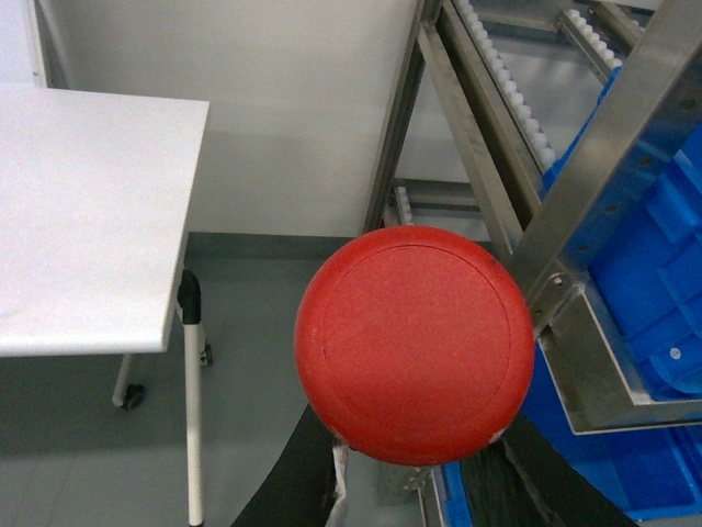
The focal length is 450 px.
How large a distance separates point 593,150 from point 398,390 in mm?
404

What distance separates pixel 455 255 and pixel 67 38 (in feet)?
3.050

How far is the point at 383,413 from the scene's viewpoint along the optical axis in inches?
2.52

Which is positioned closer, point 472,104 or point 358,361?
point 358,361

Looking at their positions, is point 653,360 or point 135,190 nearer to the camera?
point 653,360

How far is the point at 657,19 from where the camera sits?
0.330 m

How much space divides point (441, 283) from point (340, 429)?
0.087ft

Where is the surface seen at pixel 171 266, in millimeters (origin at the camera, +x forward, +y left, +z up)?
(500, 218, 9)

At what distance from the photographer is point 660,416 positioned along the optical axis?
1.455 ft

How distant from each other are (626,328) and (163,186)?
58.4 centimetres

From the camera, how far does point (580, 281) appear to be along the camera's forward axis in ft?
1.570

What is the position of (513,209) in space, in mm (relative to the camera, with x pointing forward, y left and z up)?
(636, -213, 93)

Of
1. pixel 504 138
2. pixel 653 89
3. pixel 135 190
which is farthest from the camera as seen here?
pixel 504 138

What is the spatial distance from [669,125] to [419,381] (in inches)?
15.41

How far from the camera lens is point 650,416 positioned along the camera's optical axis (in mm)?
438

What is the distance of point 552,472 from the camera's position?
2.55 inches

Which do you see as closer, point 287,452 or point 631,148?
point 287,452

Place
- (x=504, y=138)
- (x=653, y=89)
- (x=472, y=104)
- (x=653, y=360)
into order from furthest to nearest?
(x=472, y=104), (x=504, y=138), (x=653, y=360), (x=653, y=89)

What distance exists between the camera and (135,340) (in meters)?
0.431

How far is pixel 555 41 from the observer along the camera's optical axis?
3.640 feet

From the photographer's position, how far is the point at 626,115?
36.2cm

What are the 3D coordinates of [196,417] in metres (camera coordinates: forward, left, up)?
(0.856, 0.324, -0.278)

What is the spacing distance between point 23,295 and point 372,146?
1006 millimetres
